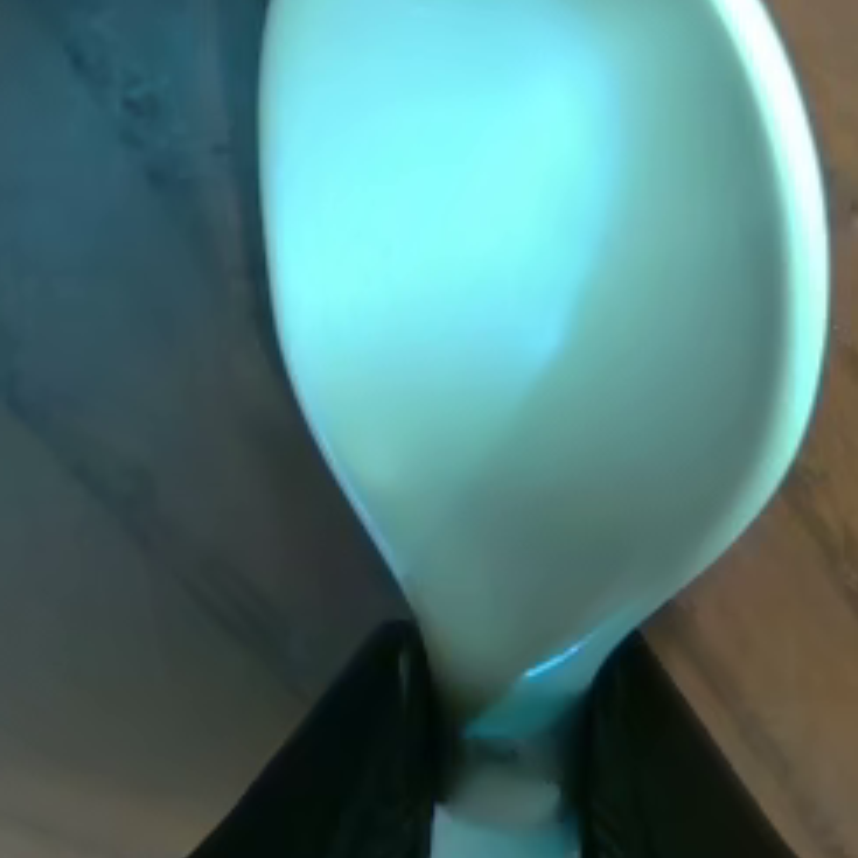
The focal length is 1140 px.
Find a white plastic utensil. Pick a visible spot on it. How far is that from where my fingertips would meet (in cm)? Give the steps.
Where the fingertips would meet: at (495, 717), depth ≈ 9.5 cm
White plastic utensil: at (544, 162), depth ≈ 6.4 cm
Forward = object depth - fingertip depth = 6.4 - 9.5 = -3.1 cm
Right of the fingertips ≈ 0.3 cm
Down from the fingertips ≈ -4.3 cm
Total distance = √(forward² + right² + down²) = √((-3.1)² + 0.3² + (-4.3)²) = 5.3 cm
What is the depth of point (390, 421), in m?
0.08
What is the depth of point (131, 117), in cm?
7.2
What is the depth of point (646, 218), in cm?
6.4
